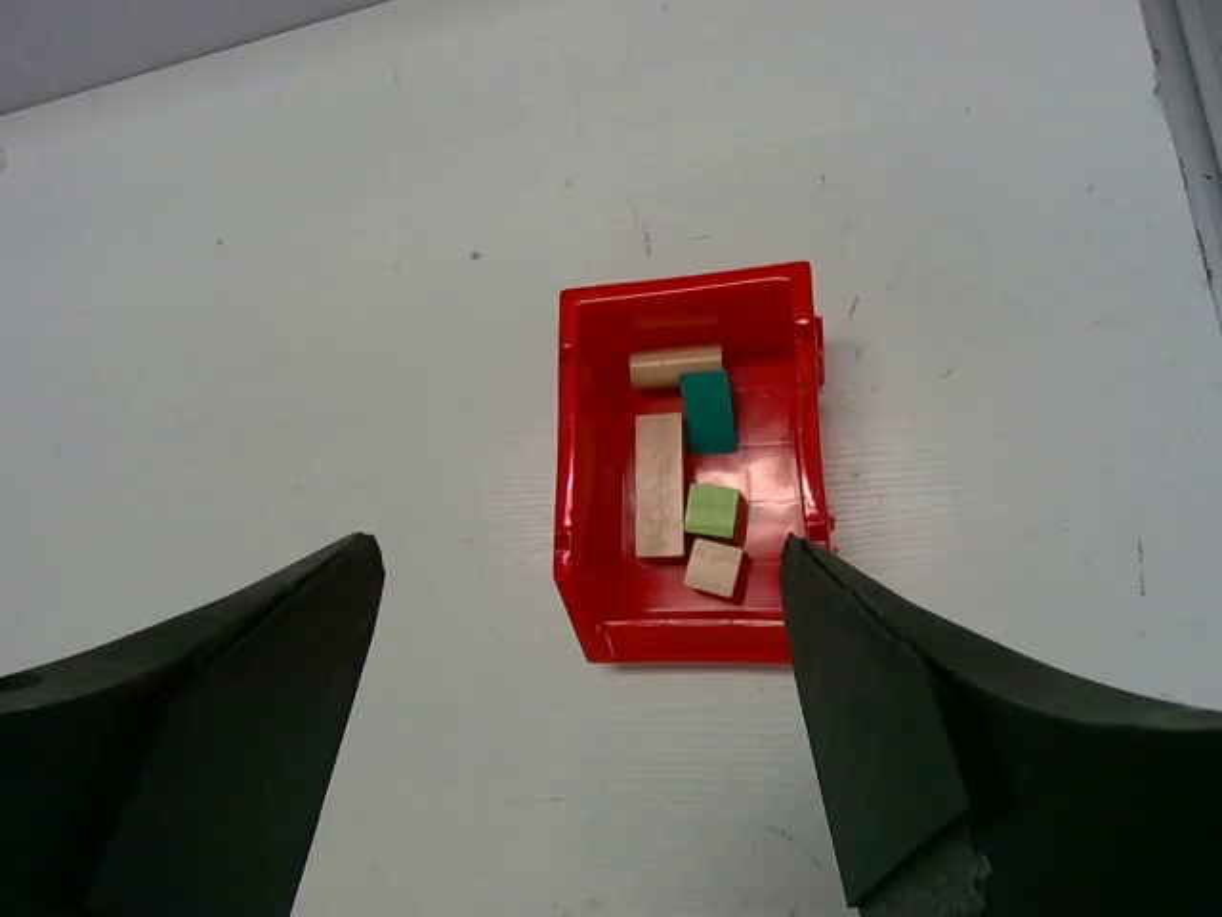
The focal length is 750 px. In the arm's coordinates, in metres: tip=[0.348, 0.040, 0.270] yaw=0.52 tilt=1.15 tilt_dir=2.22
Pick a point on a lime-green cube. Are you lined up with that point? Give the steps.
Lime-green cube: at (713, 512)
Spot straight below the gripper: (726, 614)
Gap right in the image: about -0.008 m
Gap up in the image: about 0.051 m
Image right, in the arm's axes = (cos(yaw), sin(yaw)) = (cos(0.52), sin(0.52)) = (0.868, 0.497)
Image up, in the arm's axes = (-sin(yaw), cos(yaw)) = (-0.497, 0.868)
Move = gap right * image right + gap up * image up = -0.008 * (0.868, 0.497) + 0.051 * (-0.497, 0.868) = (-0.032, 0.040) m
Goal = tip + move = (0.348, 0.040) + (-0.032, 0.040) = (0.316, 0.080) m
Length of the move = sqrt((-0.032)^2 + 0.040^2) = 0.051 m
Lined up (within 0.02 m)? 0.051 >= 0.02, so no
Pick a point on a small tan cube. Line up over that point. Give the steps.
Small tan cube: at (716, 568)
Spot straight below the gripper: (726, 614)
Gap right in the image: about -0.007 m
Gap up in the image: about 0.024 m
Image right, in the arm's axes = (cos(yaw), sin(yaw)) = (cos(0.52), sin(0.52)) = (0.868, 0.497)
Image up, in the arm's axes = (-sin(yaw), cos(yaw)) = (-0.497, 0.868)
Move = gap right * image right + gap up * image up = -0.007 * (0.868, 0.497) + 0.024 * (-0.497, 0.868) = (-0.018, 0.017) m
Goal = tip + move = (0.348, 0.040) + (-0.018, 0.017) = (0.330, 0.057) m
Length of the move = sqrt((-0.018)^2 + 0.017^2) = 0.025 m
Lined up to begin with (within 0.02 m)? 0.025 >= 0.02, so no
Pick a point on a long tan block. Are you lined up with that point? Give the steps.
Long tan block: at (659, 484)
Spot straight below the gripper: (726, 614)
Gap right in the image: about -0.036 m
Gap up in the image: about 0.067 m
Image right, in the arm's axes = (cos(yaw), sin(yaw)) = (cos(0.52), sin(0.52)) = (0.868, 0.497)
Image up, in the arm's axes = (-sin(yaw), cos(yaw)) = (-0.497, 0.868)
Move = gap right * image right + gap up * image up = -0.036 * (0.868, 0.497) + 0.067 * (-0.497, 0.868) = (-0.065, 0.040) m
Goal = tip + move = (0.348, 0.040) + (-0.065, 0.040) = (0.283, 0.080) m
Length of the move = sqrt((-0.065)^2 + 0.040^2) = 0.076 m
Lined up (within 0.02 m)? 0.076 >= 0.02, so no
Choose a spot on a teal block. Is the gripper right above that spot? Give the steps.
Teal block: at (709, 411)
Spot straight below the gripper: (726, 614)
Gap right in the image: about -0.010 m
Gap up in the image: about 0.105 m
Image right, in the arm's axes = (cos(yaw), sin(yaw)) = (cos(0.52), sin(0.52)) = (0.868, 0.497)
Image up, in the arm's axes = (-sin(yaw), cos(yaw)) = (-0.497, 0.868)
Move = gap right * image right + gap up * image up = -0.010 * (0.868, 0.497) + 0.105 * (-0.497, 0.868) = (-0.061, 0.086) m
Goal = tip + move = (0.348, 0.040) + (-0.061, 0.086) = (0.287, 0.126) m
Length of the move = sqrt((-0.061)^2 + 0.086^2) = 0.105 m
Lined up (within 0.02 m)? 0.105 >= 0.02, so no
